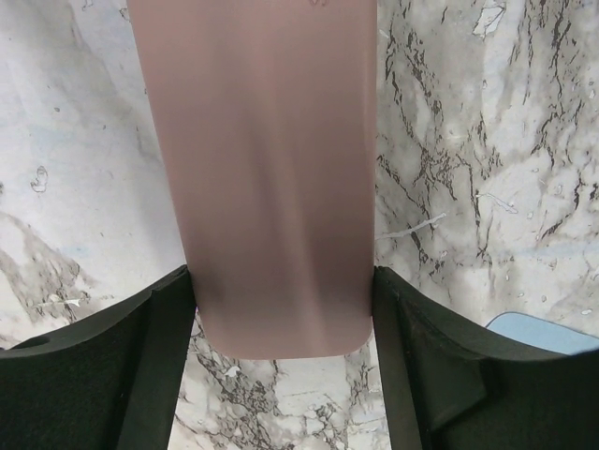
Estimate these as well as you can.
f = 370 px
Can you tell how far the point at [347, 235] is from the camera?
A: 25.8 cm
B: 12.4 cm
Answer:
B
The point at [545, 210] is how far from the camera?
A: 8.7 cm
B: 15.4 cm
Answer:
B
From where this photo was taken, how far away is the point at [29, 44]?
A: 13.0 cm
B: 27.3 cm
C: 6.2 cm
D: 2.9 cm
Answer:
A
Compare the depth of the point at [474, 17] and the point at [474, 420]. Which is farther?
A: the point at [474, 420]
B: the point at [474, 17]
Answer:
B
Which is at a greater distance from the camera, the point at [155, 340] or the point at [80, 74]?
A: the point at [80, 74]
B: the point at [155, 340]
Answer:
A
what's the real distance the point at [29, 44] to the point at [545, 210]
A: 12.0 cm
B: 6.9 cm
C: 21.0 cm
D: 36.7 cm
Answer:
C
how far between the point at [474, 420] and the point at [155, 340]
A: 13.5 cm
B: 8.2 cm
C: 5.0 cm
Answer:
B
